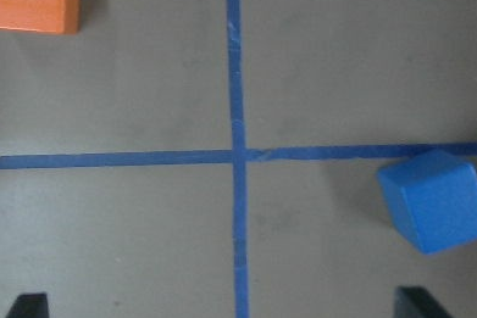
(1) To grab the blue block at pixel column 434, row 196, should the operator jog the gripper to the left or right, as seen in the camera image?
Solution: Right.
(2) Suppose the blue block at pixel column 434, row 196 gets bumped leftward in the photo. Does that move it toward the centre?
Solution: Yes.
